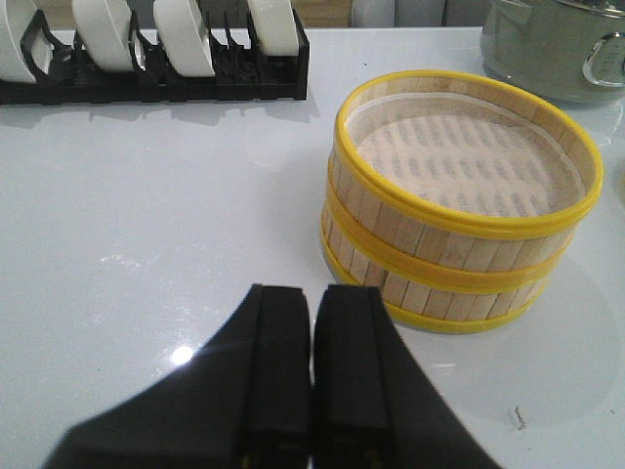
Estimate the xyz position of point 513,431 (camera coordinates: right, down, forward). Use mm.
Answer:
(146, 160, 353)

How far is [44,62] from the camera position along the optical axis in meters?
0.614

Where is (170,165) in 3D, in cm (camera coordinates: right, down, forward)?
(-16.1, -5.3, 54.1)

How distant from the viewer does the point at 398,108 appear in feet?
1.580

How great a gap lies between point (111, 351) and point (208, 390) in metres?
0.339

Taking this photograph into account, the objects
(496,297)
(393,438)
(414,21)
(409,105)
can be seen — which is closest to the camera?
(393,438)

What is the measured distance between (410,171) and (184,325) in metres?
0.231

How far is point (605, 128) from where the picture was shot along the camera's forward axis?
672 mm

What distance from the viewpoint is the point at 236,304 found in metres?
0.412

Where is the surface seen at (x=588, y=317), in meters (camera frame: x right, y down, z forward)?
(0.247, 0.093, 0.433)

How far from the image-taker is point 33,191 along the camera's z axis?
1.612 ft

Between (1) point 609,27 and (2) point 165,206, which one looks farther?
(1) point 609,27

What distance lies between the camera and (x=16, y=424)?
0.328 m

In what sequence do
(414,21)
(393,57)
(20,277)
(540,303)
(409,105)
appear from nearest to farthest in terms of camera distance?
(20,277) → (540,303) → (409,105) → (393,57) → (414,21)

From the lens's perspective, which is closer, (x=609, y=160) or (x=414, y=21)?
(x=609, y=160)

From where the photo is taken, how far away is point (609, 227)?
20.60 inches

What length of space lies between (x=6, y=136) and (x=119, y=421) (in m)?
0.598

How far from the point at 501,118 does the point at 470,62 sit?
357mm

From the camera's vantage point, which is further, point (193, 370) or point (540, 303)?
point (540, 303)

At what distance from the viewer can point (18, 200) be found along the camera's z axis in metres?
0.479

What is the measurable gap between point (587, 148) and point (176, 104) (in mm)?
477

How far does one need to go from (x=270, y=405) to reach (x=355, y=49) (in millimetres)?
785

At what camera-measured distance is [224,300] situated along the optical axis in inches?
16.30
